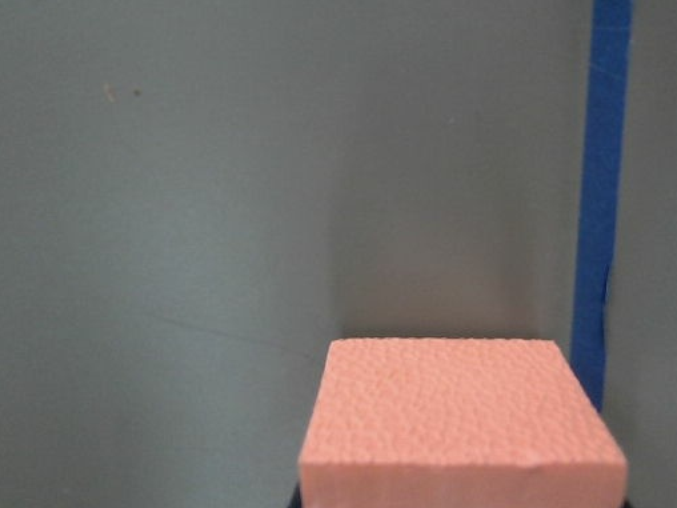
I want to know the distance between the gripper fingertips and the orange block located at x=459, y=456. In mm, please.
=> 52 millimeters
